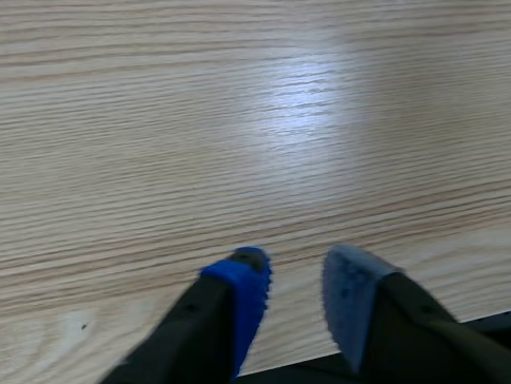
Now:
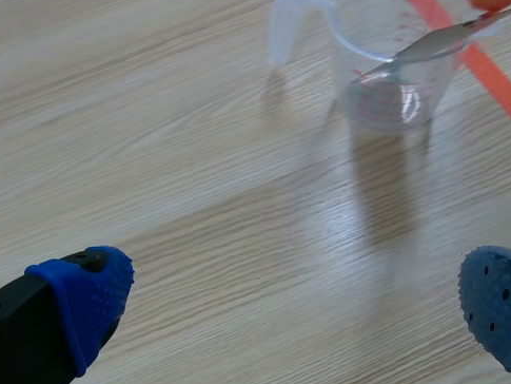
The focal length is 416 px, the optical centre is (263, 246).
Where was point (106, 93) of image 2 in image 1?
out of view
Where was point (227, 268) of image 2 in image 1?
[160, 2]
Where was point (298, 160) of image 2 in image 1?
out of view
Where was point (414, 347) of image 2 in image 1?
[411, 194]
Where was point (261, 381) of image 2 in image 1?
[177, 185]
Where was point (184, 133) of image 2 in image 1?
out of view
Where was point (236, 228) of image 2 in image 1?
out of view
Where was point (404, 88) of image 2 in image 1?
out of view
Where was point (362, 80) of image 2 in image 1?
out of view
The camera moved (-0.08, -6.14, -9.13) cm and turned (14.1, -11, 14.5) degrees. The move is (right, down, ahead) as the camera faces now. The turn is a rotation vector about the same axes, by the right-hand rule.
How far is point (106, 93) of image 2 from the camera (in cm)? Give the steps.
Match in image 1: out of view, so can't triangulate
Estimated depth ≈ 35.9 cm
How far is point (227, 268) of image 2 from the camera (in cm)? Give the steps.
Match in image 1: (160, 2)
Lens distortion: small
With the camera's turn undone = (160, 2) rotated by (-14.1, 11, -14.5) degrees = (209, 149)
Disparity in y = 149 - 268 = -119 px
Pixels from centre = 149 - 246 = -97 px
Depth = (focal length * move down - pixels from centre * move ahead) / disparity = (416 * (-6.14) - (-97) * (-9.13)) / (-119) = (-2554.24 - 885.61) / (-119) = -3439.85 / (-119) = 28.9 cm
